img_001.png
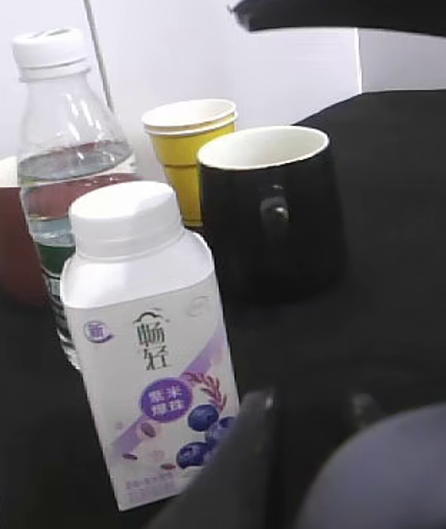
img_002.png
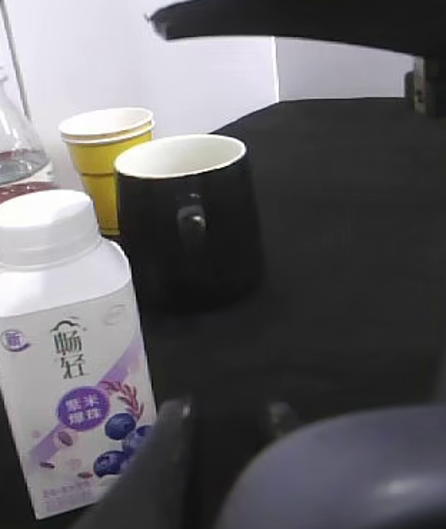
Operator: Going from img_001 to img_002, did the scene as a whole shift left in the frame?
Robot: yes
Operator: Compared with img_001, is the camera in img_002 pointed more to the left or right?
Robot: right
